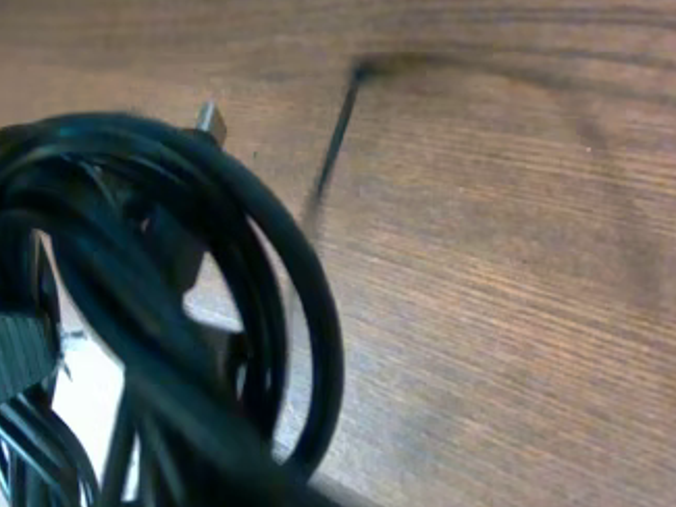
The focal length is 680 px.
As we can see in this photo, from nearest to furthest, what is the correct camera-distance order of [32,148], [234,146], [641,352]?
[32,148], [641,352], [234,146]

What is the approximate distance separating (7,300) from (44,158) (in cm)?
2.9

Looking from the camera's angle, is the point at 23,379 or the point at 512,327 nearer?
the point at 23,379

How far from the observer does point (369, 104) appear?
0.280 metres

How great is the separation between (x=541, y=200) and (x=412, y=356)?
70 millimetres

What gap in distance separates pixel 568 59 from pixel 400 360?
117 mm

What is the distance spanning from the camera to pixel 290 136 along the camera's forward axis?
29.9cm

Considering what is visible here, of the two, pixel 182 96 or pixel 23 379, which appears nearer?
pixel 23 379

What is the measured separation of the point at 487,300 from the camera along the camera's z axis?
9.65 inches

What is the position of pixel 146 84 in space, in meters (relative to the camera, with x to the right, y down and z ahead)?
(-0.102, -0.091, 0.354)

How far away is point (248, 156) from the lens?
31.0cm

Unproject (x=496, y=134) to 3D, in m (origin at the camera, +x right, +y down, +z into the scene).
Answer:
(0.054, -0.041, 0.251)

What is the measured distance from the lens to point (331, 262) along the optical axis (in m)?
0.281

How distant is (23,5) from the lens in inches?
16.99

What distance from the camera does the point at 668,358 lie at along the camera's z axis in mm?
215

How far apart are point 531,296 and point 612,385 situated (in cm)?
3.7

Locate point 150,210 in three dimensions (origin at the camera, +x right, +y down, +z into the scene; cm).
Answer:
(-3.2, -0.7, 11.1)

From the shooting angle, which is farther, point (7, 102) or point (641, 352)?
point (7, 102)

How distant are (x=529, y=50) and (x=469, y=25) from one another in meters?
0.026

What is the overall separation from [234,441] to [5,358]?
1.98 inches

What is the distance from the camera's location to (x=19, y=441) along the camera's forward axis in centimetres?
12.4

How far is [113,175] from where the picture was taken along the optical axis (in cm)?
10.9

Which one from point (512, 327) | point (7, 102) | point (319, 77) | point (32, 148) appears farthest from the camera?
point (7, 102)
